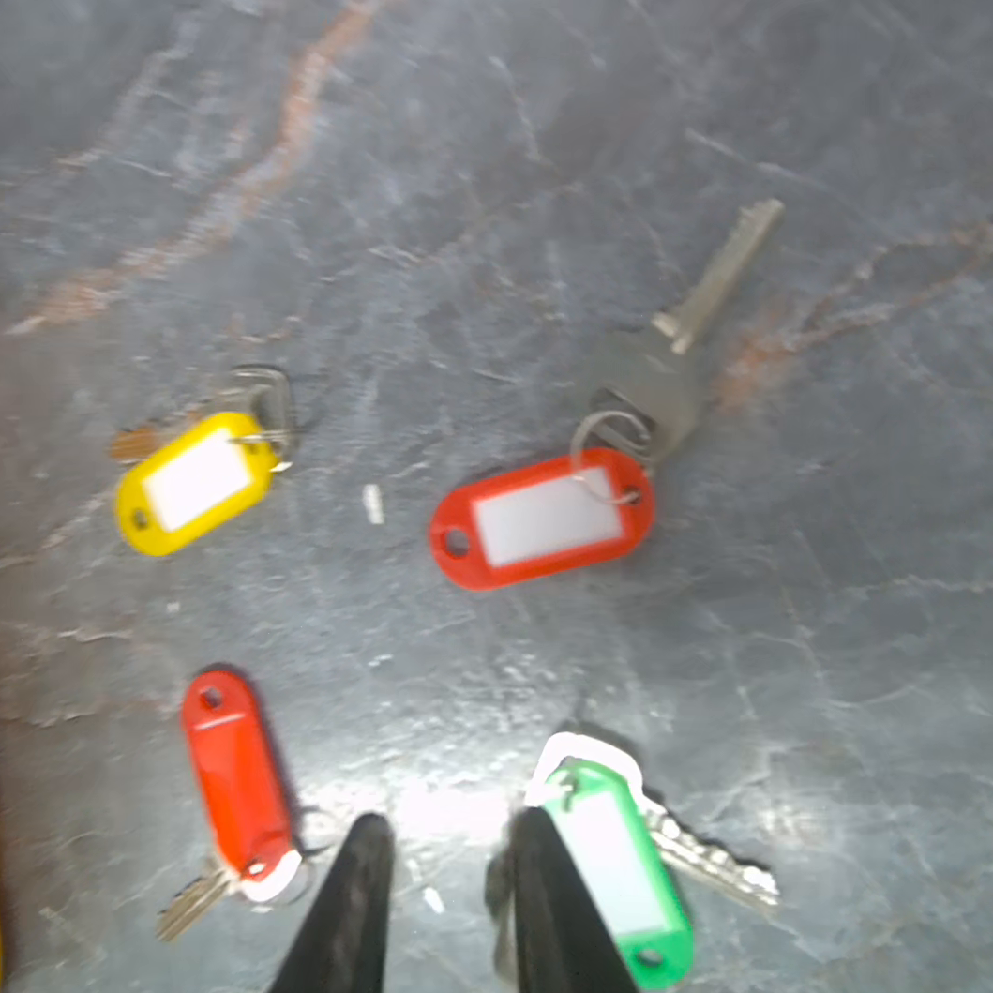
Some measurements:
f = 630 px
<question>From this photo, how wide is the yellow tag seen at (198, 482), in centimeters? No need to be exact. Leave out the unit.</question>
<answer>2</answer>
<question>Which is the more distant of the silver key seen at (641, 368) and the yellow tag seen at (198, 482)?</question>
<answer>yellow tag</answer>
